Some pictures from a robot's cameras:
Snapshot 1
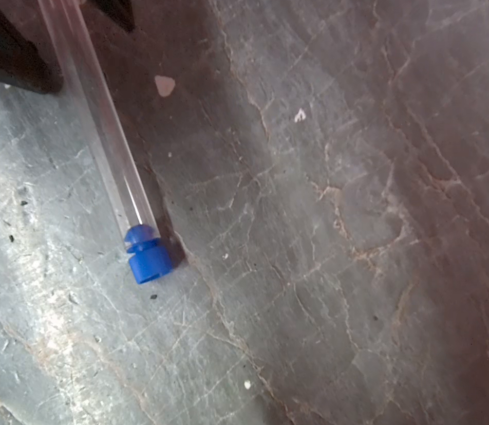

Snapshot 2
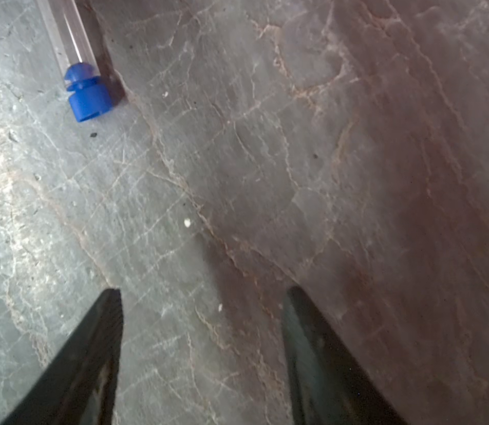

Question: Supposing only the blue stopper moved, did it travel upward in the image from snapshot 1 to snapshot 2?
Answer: Yes.

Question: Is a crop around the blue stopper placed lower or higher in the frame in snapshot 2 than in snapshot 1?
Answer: Higher.

